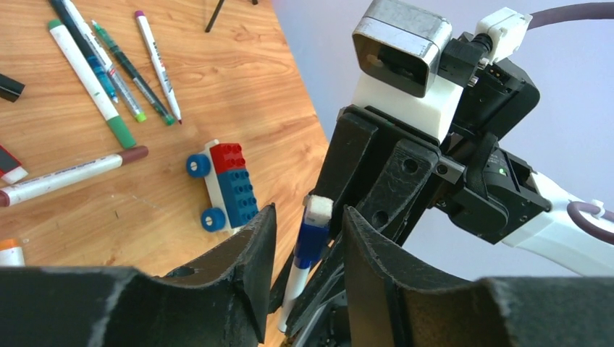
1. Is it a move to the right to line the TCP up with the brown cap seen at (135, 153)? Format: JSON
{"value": false}
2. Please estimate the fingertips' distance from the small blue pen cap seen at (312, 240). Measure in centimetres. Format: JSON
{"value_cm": 1.4}
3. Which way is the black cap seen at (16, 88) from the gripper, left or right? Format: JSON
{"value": "left"}
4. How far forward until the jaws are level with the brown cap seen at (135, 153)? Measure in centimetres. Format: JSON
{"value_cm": 12.4}
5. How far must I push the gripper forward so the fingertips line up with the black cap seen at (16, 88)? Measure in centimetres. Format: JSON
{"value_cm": 11.5}
